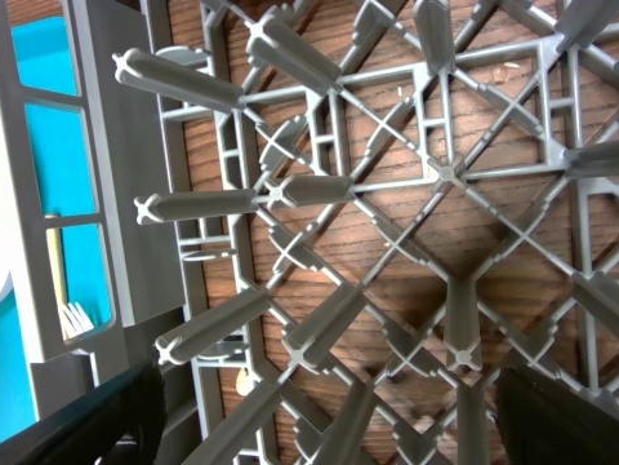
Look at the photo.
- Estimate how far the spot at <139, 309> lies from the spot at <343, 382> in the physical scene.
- 11.4cm.
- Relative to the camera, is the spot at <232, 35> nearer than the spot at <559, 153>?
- No.
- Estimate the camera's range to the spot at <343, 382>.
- 23.2cm.
